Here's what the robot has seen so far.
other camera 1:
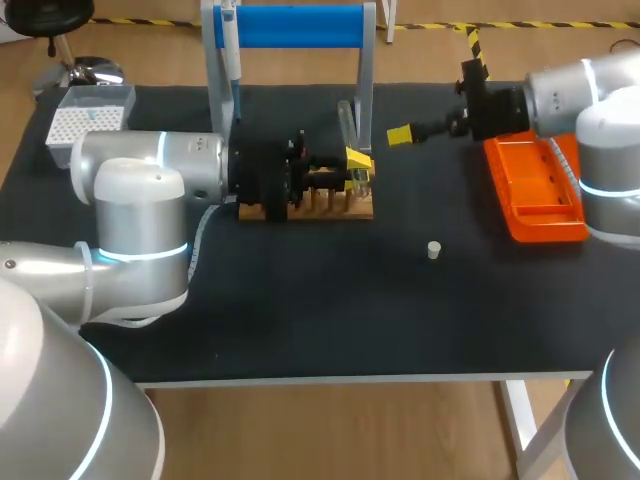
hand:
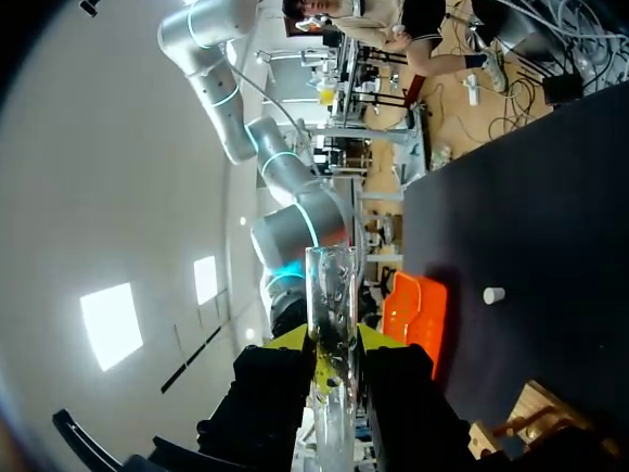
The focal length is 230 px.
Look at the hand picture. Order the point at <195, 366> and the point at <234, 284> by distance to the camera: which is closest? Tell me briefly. Pretty sure it's the point at <195, 366>.
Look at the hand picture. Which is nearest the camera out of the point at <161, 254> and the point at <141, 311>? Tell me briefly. The nearer one is the point at <141, 311>.
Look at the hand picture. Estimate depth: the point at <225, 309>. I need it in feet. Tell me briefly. 11.7 ft, roughly.
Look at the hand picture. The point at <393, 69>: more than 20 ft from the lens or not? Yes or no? No.
